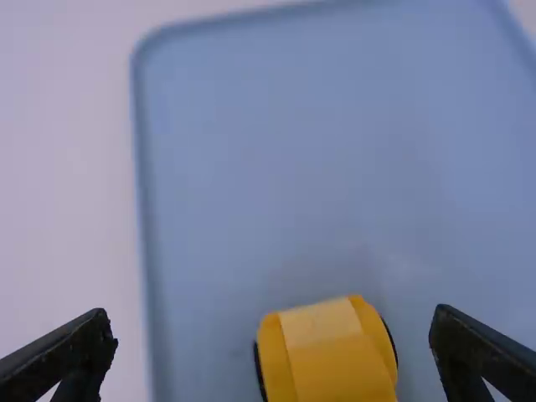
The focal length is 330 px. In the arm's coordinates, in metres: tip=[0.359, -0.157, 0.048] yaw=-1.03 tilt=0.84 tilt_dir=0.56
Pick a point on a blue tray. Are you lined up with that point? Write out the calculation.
Blue tray: at (243, 159)
Where the gripper would land if it went straight down: (274, 329)
Error right in the picture ≈ -0.019 m
Error up in the picture ≈ 0.100 m
Picture right, in the arm's axes = (cos(yaw), sin(yaw)) = (cos(-1.03), sin(-1.03)) = (0.515, -0.857)
Picture up, in the arm's axes = (-sin(yaw), cos(yaw)) = (0.857, 0.515)
Move = error right × picture right + error up × picture up = -0.019 × (0.515, -0.857) + 0.100 × (0.857, 0.515) = (0.076, 0.068) m
Goal = tip + move = (0.359, -0.157) + (0.076, 0.068) = (0.435, -0.089) m
Length of the move = √(0.076² + 0.068²) = 0.102 m
Lined up (within 0.02 m)? 0.102 ≥ 0.02, so no
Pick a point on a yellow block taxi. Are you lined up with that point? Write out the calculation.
Yellow block taxi: at (336, 356)
Where the gripper would land if it went straight down: (274, 329)
Error right in the picture ≈ 0.023 m
Error up in the picture ≈ -0.009 m
Picture right, in the arm's axes = (cos(yaw), sin(yaw)) = (cos(-1.03), sin(-1.03)) = (0.515, -0.857)
Picture up, in the arm's axes = (-sin(yaw), cos(yaw)) = (0.857, 0.515)
Move = error right × picture right + error up × picture up = 0.023 × (0.515, -0.857) + (-0.009) × (0.857, 0.515) = (0.004, -0.024) m
Goal = tip + move = (0.359, -0.157) + (0.004, -0.024) = (0.363, -0.181) m
Length of the move = √(0.004² + (-0.024)²) = 0.024 m
Lined up (within 0.02 m)? 0.024 ≥ 0.02, so no
